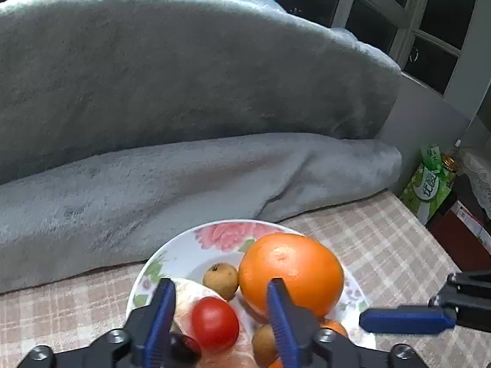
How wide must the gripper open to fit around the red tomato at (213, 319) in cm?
2.5 cm
